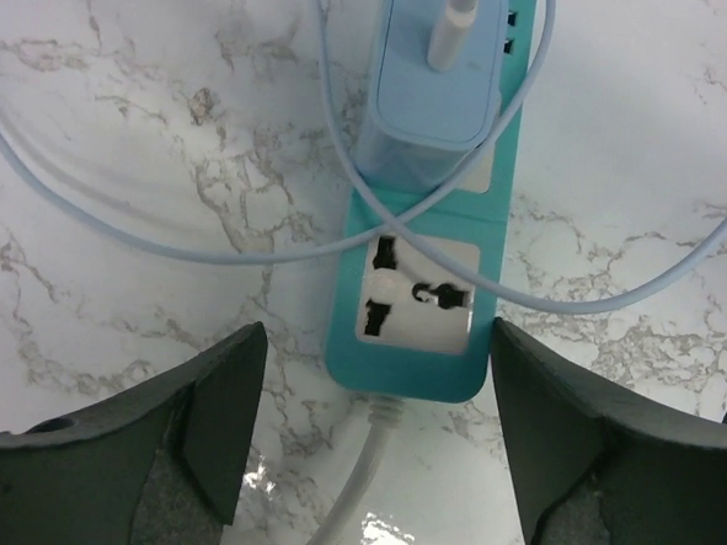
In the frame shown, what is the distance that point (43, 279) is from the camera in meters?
0.160

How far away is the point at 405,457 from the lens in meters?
0.167

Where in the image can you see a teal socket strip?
(406, 369)

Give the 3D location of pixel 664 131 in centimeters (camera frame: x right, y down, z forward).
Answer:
(12.0, -5.7, 18.6)

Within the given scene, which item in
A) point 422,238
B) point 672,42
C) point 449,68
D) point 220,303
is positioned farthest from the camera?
point 672,42

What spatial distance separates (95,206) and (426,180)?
11.2 cm

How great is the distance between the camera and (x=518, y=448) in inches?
4.67

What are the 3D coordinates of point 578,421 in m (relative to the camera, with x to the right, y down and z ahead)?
(0.037, 0.026, 0.082)

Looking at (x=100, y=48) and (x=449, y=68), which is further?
(x=100, y=48)

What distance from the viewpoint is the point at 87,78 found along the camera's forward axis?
6.55 inches

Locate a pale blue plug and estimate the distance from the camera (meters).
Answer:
(431, 83), 0.102 meters

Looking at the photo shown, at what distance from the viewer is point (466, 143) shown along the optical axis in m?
0.102

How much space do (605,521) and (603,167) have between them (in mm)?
147

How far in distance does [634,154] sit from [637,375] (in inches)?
3.39

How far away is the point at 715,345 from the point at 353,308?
14.9cm

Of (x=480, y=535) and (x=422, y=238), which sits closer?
(x=422, y=238)

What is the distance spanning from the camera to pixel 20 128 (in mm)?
163

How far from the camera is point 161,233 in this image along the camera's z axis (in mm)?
165

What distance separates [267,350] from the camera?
15.3 cm

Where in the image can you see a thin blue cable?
[166,249]
